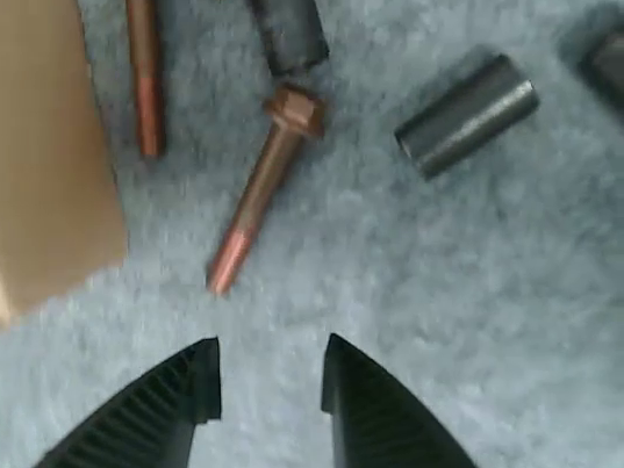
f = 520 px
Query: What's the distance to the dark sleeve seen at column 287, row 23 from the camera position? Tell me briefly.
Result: That's 14.5 centimeters.
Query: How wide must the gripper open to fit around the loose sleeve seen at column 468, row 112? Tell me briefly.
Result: Close to 1.8 centimeters.
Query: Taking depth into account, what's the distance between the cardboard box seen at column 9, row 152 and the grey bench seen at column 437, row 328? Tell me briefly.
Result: About 14.2 centimeters apart.
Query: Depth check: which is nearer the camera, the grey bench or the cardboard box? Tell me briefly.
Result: The cardboard box is the nearer one.
